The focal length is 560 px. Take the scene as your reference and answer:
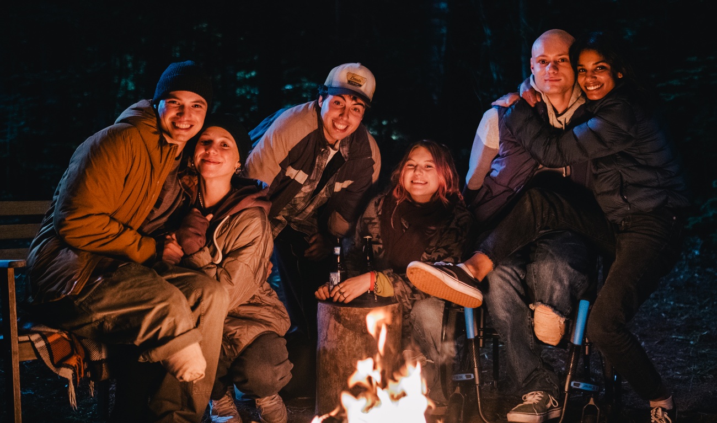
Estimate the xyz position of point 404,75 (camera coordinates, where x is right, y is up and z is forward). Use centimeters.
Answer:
(86, 254, 1043)

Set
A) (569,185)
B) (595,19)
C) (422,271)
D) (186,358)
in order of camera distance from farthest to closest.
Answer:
(595,19), (569,185), (422,271), (186,358)

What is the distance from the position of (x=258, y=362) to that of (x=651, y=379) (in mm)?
2460

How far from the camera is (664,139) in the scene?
3777 mm

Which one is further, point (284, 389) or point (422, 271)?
point (284, 389)

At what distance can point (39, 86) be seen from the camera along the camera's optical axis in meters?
11.6

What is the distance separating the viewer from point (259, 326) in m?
3.68

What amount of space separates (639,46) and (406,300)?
7698 millimetres

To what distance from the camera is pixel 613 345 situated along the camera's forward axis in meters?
3.49

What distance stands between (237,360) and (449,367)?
1487 millimetres

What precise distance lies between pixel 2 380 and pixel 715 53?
10643 millimetres

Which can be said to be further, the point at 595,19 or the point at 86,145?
the point at 595,19

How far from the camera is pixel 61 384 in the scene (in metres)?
4.62

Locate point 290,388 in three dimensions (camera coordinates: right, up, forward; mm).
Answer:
(-522, -1368, 4324)

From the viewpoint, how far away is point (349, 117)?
4543mm

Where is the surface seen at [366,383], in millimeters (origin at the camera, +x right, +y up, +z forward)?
(55, -1185, 3854)

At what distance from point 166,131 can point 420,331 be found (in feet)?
7.27

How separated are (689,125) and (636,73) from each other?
6834 mm

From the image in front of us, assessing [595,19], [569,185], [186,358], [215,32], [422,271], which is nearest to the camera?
[186,358]

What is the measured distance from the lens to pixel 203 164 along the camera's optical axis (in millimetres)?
3754

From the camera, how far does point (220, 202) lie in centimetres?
385

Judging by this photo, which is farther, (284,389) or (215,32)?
(215,32)

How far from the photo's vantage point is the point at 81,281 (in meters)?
3.07
